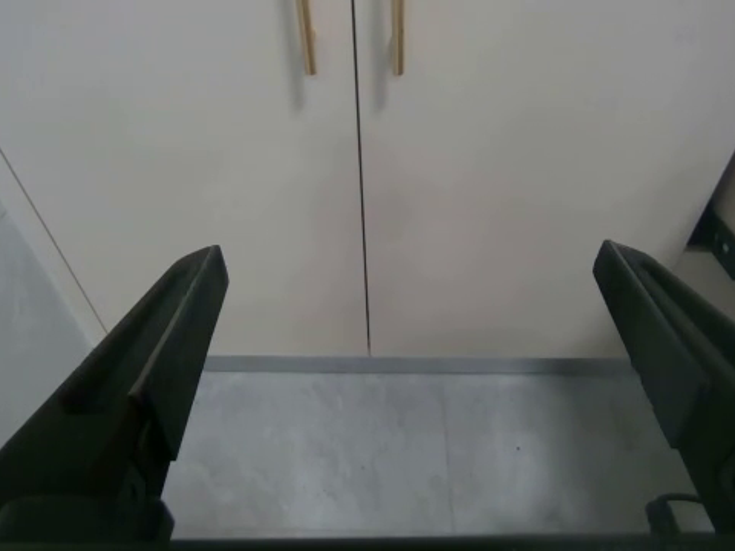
Q: I want to know how far pixel [354, 204] is from the camera.
A: 610 millimeters
Q: I want to know how far pixel [391, 378] is from the camera.
A: 924 millimeters
Q: I want to know how far pixel [646, 83] is from the camera.
A: 493 millimeters
Q: I want to know how far pixel [689, 130] is from the camera.
A: 525 millimeters
Q: I want to know how far pixel [542, 127] is from the camera.
A: 531 millimeters
Q: I want to know how far pixel [524, 363] is from the camera.
A: 899 millimeters
